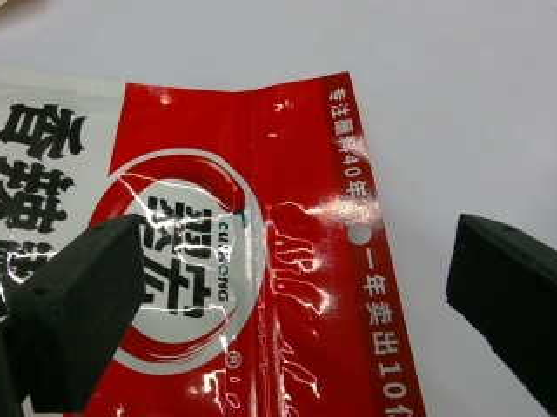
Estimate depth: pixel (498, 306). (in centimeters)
Its depth is about 8.2 cm.
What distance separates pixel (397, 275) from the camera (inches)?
Maybe 6.0 in.
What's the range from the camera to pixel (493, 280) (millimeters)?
Around 83 mm.
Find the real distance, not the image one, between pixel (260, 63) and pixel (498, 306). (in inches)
approx 6.2 in
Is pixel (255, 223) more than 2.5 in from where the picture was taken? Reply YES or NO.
YES.
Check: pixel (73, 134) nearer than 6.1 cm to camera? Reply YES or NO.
NO.
